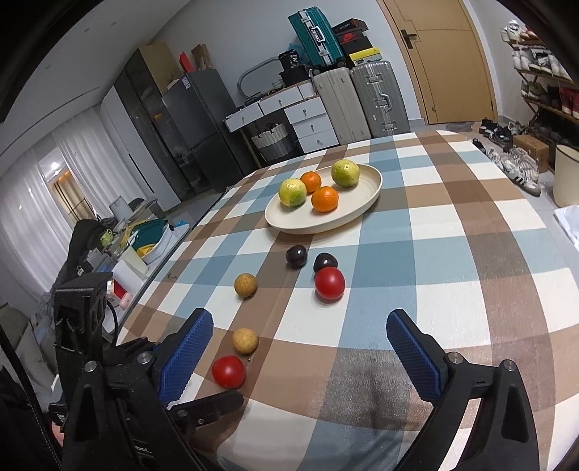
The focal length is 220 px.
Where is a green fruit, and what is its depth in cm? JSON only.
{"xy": [344, 170], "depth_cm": 33.5}
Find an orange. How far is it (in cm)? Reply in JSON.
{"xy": [324, 198], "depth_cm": 31.4}
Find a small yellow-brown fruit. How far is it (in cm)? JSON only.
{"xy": [246, 339], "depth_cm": 19.2}
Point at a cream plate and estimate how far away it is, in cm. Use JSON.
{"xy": [284, 220], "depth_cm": 36.3}
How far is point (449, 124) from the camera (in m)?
1.592
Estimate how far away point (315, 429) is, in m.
0.126
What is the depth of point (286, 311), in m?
0.227
